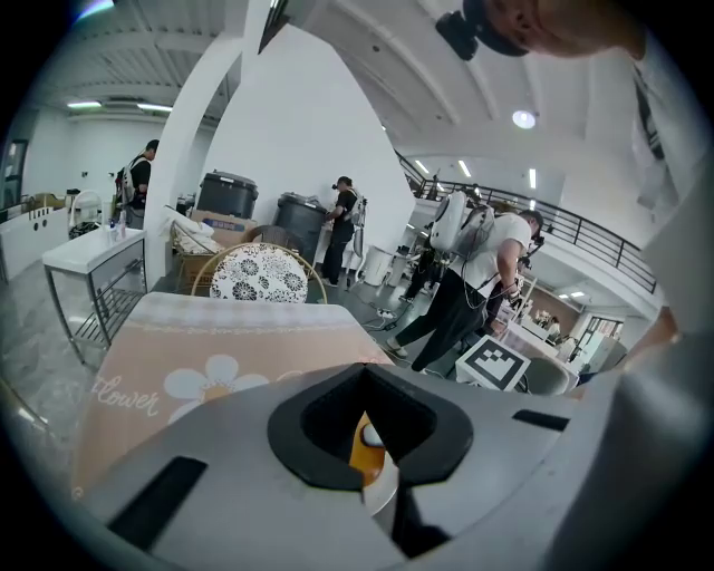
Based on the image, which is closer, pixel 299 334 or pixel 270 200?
pixel 299 334

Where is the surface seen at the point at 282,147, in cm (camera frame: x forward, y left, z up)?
(170.5, 99.0, 174.4)

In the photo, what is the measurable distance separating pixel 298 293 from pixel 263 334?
1.273ft

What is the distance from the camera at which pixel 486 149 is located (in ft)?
11.586

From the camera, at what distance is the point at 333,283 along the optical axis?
2.449 m

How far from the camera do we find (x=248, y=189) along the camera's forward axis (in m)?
1.331

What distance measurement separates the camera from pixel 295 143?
1.760 metres

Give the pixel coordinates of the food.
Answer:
(367, 448)

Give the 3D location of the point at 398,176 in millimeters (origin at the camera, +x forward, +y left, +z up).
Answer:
(2976, -771, 2118)

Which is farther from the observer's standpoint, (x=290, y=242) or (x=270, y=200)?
(x=270, y=200)

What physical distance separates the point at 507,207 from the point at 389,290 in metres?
4.172

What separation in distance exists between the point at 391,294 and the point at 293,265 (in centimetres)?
260.1

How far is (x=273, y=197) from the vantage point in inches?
76.58

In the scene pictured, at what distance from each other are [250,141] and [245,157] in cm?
22.1

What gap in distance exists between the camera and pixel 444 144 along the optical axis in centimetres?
414.8

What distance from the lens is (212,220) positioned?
1108mm

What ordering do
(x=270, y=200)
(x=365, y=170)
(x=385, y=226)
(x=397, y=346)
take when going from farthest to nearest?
(x=385, y=226)
(x=365, y=170)
(x=270, y=200)
(x=397, y=346)

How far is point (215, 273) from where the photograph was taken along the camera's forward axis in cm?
52.2
